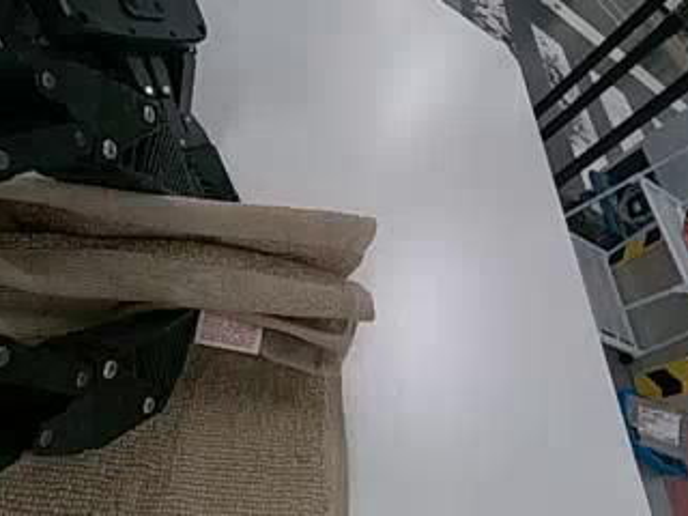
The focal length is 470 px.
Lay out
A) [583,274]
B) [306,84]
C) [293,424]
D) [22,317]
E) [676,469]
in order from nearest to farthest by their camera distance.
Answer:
[22,317] → [293,424] → [306,84] → [676,469] → [583,274]

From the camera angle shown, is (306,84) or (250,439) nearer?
(250,439)

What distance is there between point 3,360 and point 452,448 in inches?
10.15

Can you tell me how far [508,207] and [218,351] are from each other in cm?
35.4

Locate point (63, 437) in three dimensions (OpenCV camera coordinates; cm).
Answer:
(-8.0, 5.1, 13.5)

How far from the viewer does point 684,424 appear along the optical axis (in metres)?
1.669

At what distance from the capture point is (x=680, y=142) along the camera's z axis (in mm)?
2105

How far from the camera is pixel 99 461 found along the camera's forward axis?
19.8 centimetres

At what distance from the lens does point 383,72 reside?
504mm

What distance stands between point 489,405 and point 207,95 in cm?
31.0

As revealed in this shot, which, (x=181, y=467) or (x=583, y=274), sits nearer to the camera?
(x=181, y=467)

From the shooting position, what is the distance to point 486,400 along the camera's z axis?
13.15 inches

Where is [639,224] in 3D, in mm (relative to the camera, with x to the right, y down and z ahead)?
(1423, -161, 2188)

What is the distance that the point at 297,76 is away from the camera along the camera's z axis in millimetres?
423

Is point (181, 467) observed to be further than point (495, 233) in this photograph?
No

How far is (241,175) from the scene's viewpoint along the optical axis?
1.088ft

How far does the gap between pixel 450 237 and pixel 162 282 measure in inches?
11.02

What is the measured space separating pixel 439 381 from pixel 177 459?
180 millimetres

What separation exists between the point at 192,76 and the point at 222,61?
0.120 meters

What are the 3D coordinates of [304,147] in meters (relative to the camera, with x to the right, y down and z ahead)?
(-0.032, -0.090, 0.378)

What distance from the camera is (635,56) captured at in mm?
1939

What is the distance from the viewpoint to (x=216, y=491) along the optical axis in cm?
21.0

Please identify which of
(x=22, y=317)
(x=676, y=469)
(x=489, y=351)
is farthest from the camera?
(x=676, y=469)
